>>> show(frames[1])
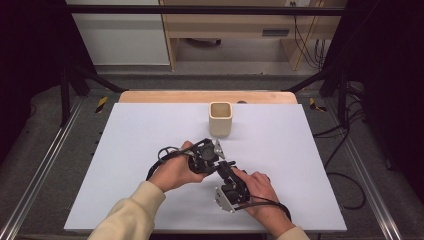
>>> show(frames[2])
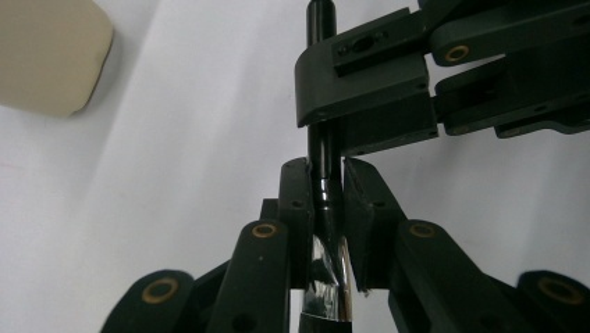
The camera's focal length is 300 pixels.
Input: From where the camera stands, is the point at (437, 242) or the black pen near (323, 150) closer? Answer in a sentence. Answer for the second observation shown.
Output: The point at (437, 242) is closer to the camera.
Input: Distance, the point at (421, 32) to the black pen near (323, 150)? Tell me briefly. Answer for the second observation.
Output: Estimated: 3.9 cm.
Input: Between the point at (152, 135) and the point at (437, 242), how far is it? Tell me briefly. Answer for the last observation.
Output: approx 18.7 cm
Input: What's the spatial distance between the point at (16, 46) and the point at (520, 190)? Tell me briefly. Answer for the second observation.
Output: roughly 27.3 cm
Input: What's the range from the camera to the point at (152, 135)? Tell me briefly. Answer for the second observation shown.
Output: Approximately 19.9 cm.
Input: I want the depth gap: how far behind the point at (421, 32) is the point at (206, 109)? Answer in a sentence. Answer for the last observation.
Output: I'd say 12.8 cm.
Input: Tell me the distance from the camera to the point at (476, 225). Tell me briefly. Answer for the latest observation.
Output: 16.7 cm.
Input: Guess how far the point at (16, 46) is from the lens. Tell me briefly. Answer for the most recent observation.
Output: Estimated at 15.0 cm.
